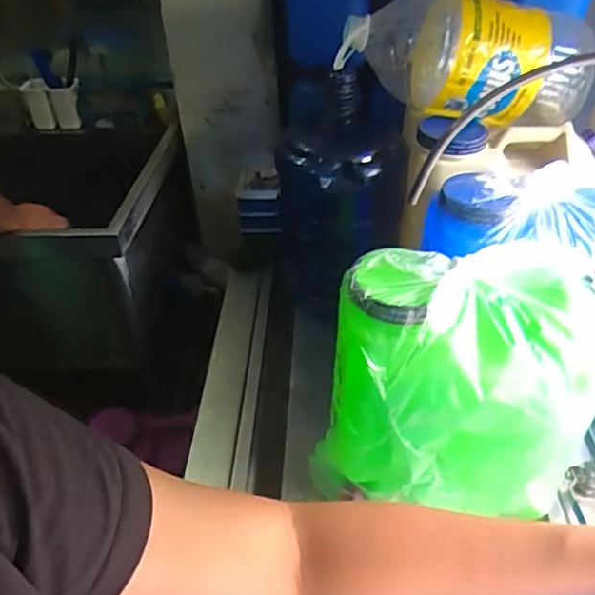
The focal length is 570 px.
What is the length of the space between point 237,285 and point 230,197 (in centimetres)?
22.5

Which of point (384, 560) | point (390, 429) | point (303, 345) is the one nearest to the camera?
point (384, 560)

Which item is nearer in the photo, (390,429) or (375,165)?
(390,429)

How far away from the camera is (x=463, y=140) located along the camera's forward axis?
0.943 meters

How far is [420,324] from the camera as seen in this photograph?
628 mm

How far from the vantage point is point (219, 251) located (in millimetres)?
1519

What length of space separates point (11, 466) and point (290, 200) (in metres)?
0.917

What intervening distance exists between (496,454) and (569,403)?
11.5cm

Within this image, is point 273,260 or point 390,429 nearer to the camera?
point 390,429

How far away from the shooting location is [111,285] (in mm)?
1135

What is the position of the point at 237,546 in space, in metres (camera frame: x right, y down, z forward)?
(-0.034, 0.142, 0.325)

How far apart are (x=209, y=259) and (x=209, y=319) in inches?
6.85

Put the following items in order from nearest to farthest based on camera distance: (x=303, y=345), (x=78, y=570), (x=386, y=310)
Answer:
(x=78, y=570) < (x=386, y=310) < (x=303, y=345)

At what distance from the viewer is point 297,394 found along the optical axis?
1.081m

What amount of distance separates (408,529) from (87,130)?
1.456 m

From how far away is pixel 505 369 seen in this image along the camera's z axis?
0.640 metres

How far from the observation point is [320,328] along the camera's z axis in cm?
112.5

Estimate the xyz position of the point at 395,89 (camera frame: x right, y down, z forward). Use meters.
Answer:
(0.180, -0.380, 1.032)

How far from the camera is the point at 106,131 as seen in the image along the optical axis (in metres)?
1.517

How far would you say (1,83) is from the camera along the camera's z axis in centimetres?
149.5

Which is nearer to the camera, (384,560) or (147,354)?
(384,560)

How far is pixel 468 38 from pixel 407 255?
0.448 meters

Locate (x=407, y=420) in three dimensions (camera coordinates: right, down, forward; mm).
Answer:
(130, 144, 664)
